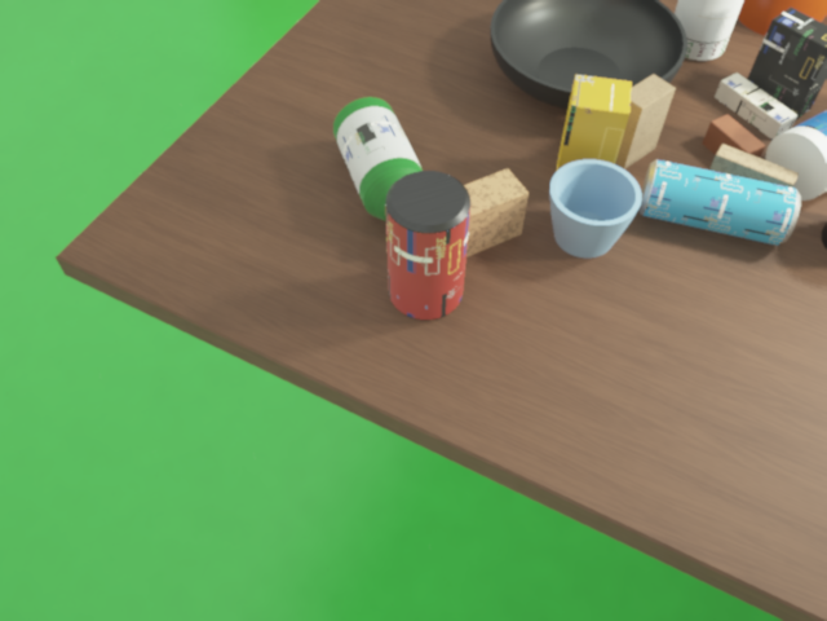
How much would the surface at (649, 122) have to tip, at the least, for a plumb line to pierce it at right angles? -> around 90°
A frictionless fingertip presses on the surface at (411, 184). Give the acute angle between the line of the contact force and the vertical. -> around 0°
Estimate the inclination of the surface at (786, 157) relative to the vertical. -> around 0°
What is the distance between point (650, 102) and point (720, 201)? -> around 11 centimeters
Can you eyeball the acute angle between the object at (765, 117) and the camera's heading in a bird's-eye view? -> around 34°
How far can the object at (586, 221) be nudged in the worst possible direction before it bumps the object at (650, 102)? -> around 6 centimeters
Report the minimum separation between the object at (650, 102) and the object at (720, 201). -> around 3 centimeters
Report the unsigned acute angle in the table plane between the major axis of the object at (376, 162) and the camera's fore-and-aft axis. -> around 20°
